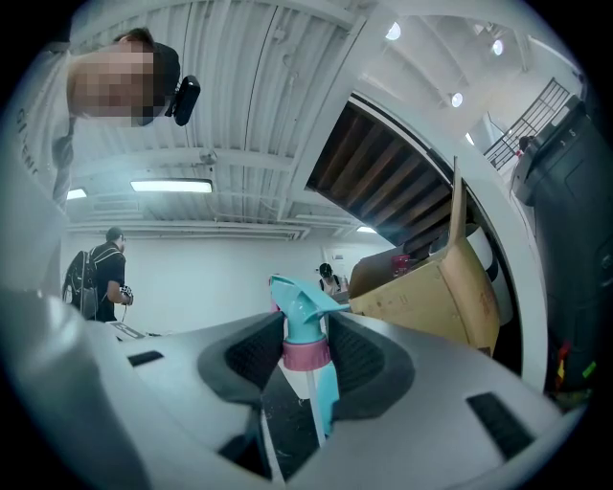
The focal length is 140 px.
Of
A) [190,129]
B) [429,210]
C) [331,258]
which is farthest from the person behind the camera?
[331,258]

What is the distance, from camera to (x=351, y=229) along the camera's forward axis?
321.0cm

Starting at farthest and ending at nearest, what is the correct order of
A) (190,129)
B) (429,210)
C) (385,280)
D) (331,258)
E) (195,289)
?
(331,258)
(195,289)
(429,210)
(190,129)
(385,280)

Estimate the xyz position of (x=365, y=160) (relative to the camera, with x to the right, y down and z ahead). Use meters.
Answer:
(0.721, -1.017, 1.543)

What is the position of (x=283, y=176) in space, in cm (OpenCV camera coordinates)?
(-34.5, -100.6, 202.9)

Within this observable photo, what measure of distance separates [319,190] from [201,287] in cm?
251.9

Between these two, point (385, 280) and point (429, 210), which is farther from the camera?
point (429, 210)

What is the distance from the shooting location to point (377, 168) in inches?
60.45

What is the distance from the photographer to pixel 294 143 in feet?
5.213

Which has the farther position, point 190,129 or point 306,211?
point 306,211

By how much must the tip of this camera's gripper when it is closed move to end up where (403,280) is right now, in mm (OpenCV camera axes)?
(322, 67, 301)

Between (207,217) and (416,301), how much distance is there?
3.167m

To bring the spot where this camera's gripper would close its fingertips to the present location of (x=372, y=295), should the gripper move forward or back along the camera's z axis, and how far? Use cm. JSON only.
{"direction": "forward", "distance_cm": 44.1}

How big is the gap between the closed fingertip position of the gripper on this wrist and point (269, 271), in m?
2.663

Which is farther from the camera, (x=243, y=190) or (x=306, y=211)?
(x=306, y=211)

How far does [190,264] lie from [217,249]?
23.01 inches

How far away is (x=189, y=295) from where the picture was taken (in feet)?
6.481

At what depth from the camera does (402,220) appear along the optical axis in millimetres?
1908

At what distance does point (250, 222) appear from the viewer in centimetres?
277.7

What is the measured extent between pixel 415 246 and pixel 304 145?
228.0 centimetres

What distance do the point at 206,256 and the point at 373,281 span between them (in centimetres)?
271.3

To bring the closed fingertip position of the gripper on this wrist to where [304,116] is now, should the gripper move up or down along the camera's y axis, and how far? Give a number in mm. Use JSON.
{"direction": "up", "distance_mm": 1468}

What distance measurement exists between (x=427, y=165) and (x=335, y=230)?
235.7cm

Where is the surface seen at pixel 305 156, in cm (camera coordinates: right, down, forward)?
(-1.2, -102.4, 154.0)

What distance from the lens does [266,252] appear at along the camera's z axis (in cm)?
277.8

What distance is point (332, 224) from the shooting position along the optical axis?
9.461 ft

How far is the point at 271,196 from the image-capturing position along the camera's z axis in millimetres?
2114
